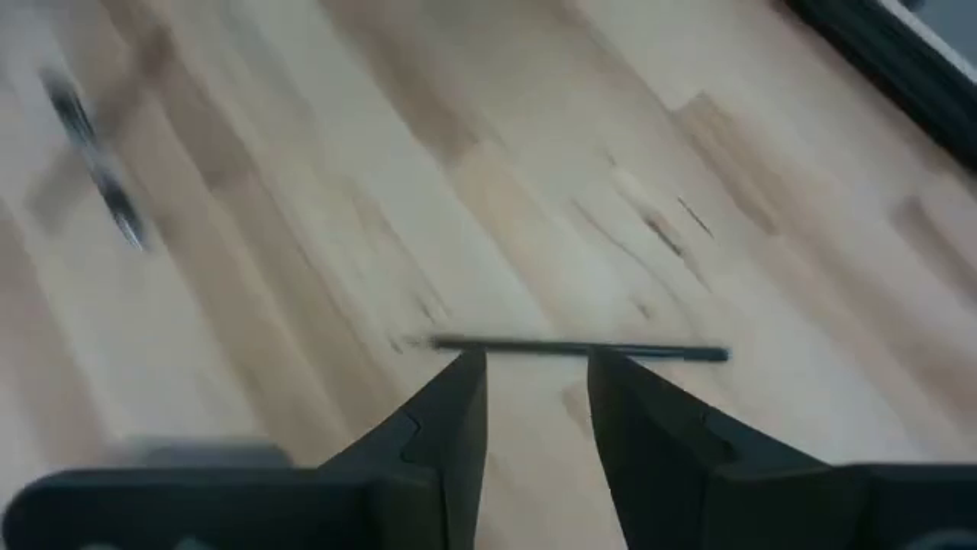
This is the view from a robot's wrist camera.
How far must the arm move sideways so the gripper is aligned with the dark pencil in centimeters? Right: 10.5 centimetres.
